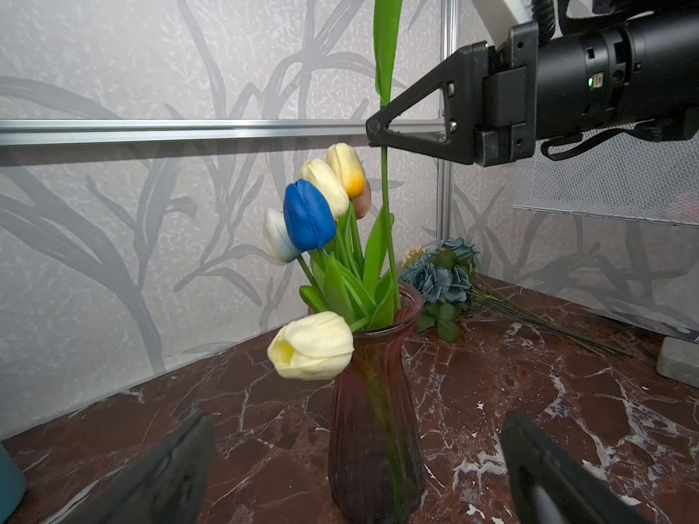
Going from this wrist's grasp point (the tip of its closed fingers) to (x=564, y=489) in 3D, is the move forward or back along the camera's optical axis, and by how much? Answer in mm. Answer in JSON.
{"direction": "back", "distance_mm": 30}

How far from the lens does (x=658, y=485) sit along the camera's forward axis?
302 mm

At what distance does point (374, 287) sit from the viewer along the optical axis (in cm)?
25.4

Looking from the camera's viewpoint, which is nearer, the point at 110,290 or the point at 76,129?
the point at 76,129

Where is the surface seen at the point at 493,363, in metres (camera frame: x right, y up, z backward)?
(0.244, -0.161, -0.492)

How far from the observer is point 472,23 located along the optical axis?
0.75 metres

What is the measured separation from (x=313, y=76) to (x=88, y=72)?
379 millimetres

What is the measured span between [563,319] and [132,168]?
33.06 inches

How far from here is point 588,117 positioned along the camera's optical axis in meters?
0.18

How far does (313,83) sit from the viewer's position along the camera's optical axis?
2.077 feet

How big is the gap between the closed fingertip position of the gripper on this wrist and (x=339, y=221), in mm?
155

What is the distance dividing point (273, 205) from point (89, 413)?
1.464 feet

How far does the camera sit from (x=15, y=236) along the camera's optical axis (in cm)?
43.1

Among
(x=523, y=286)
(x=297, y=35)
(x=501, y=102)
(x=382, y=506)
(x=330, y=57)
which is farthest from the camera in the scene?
(x=523, y=286)

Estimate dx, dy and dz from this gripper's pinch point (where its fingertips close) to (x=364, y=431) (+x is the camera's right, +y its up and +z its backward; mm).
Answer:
(11, -91, -165)

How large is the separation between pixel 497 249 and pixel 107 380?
3.067 ft

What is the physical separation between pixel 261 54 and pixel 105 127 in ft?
0.97

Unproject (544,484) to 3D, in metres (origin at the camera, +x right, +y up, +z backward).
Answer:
(0.049, -0.052, -0.073)

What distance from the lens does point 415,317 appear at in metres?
0.23

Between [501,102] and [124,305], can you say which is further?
[124,305]

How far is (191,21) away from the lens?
49.1 centimetres

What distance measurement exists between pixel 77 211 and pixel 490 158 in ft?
1.90

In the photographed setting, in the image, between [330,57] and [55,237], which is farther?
[330,57]

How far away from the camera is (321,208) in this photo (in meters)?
0.19

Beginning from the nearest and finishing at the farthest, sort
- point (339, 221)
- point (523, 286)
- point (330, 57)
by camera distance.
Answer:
1. point (339, 221)
2. point (330, 57)
3. point (523, 286)

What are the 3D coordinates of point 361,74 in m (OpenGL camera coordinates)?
(0.030, 0.418, -0.695)

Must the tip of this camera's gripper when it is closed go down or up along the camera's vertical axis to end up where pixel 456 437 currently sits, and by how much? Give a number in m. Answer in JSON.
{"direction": "down", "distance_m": 0.161}
